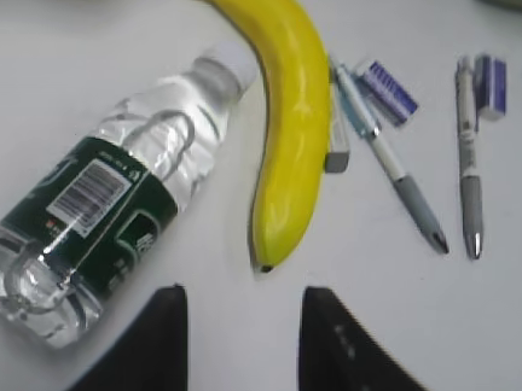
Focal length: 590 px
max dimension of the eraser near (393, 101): 4.9 centimetres.
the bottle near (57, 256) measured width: 5.6 centimetres.
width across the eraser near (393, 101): 2.2 centimetres.
